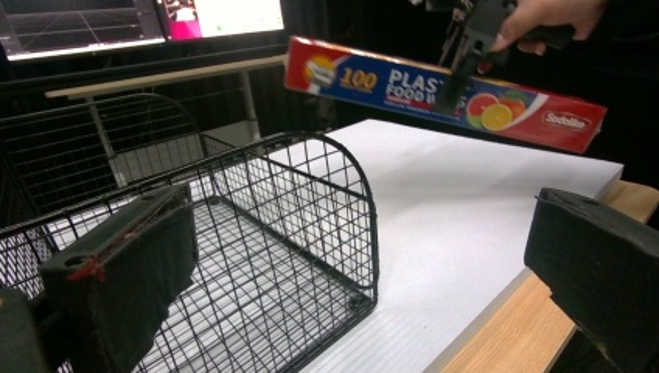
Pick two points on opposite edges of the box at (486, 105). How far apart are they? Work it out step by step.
Physical size ≈ 34.1 cm
Edges: (288, 61), (598, 130)
Apparent size = √((598 − 288)² + (130 − 61)²) = 318 px
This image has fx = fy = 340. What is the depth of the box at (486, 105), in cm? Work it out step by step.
Distance = focal length × physical size / apparent size = 340 × 34.1 / 318 = 36.5 cm
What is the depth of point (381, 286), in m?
0.30
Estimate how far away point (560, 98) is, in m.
0.35
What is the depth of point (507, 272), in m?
0.30
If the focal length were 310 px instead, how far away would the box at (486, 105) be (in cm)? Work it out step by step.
Distance = focal length × physical size / apparent size = 310 × 34.1 / 318 = 33.2 cm
